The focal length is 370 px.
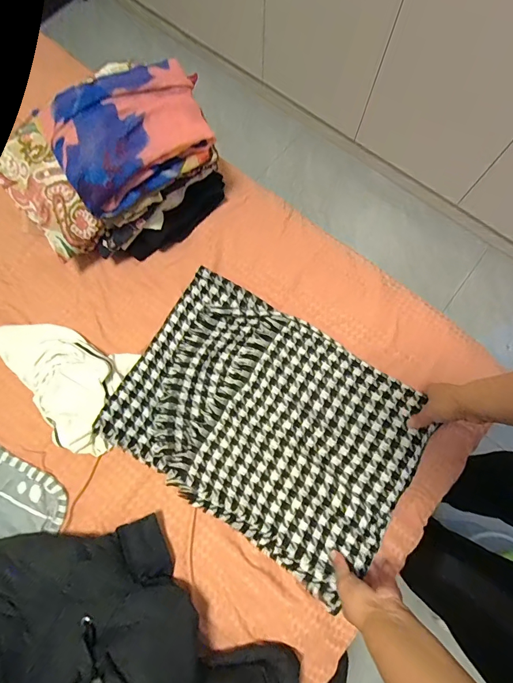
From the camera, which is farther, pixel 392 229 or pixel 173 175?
pixel 392 229

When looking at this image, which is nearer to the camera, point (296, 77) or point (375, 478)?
point (375, 478)

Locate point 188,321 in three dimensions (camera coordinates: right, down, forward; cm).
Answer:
(-12.3, -3.6, 67.7)

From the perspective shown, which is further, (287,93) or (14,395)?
(287,93)

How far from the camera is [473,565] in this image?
0.524m

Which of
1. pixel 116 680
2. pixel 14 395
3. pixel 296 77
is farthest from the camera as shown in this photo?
pixel 296 77

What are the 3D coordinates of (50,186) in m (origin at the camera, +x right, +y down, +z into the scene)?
(-0.342, -0.258, 0.620)

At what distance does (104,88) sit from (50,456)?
23.03 inches

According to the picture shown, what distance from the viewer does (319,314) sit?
70.2cm

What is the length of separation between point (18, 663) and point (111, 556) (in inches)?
6.43

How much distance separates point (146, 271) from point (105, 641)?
579mm

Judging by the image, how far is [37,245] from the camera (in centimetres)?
74.7

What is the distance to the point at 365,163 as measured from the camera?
1412 millimetres

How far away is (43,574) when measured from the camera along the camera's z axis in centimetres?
52.0

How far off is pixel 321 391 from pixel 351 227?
101.6 centimetres

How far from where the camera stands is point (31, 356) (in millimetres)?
635

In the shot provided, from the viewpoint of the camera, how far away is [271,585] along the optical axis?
1.897 feet

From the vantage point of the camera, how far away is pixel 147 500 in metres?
0.615

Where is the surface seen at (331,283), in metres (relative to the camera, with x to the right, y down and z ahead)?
(0.145, -0.113, 0.720)

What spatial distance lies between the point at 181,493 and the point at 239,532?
0.364 feet

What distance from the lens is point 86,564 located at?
0.528 meters

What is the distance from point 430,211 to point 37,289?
4.327 feet

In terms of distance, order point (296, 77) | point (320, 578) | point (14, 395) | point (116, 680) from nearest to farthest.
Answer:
1. point (116, 680)
2. point (320, 578)
3. point (14, 395)
4. point (296, 77)
